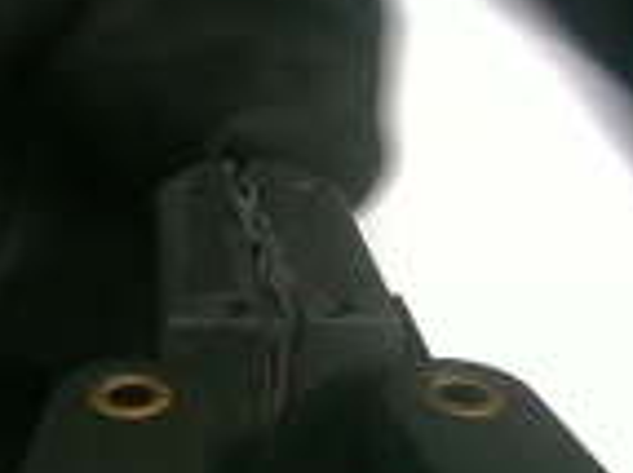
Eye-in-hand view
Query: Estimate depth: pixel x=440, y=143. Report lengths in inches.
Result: ~8 inches
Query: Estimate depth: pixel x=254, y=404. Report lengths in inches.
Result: ~3 inches
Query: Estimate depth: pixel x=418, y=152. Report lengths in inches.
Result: ~8 inches
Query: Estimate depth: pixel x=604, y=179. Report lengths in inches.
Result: ~9 inches
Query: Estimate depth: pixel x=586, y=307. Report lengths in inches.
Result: ~8 inches
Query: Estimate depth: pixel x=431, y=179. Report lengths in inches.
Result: ~8 inches
